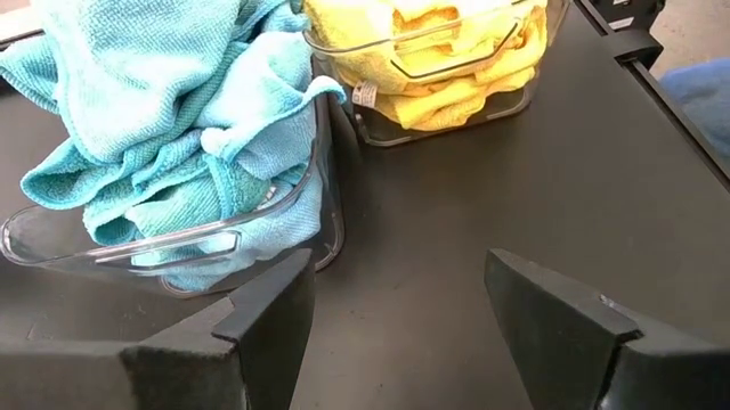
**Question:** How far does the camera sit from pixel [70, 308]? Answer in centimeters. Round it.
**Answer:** Around 28 centimeters.

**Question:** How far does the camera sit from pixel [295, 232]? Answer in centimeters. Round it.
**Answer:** Around 21 centimeters.

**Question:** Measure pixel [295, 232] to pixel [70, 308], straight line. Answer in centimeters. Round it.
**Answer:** Around 22 centimeters.

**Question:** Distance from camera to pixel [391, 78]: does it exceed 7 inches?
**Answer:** Yes.

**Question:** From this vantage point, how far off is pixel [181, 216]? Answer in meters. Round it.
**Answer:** Around 0.19 meters.

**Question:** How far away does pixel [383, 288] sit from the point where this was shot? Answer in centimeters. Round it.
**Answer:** Around 25 centimeters.

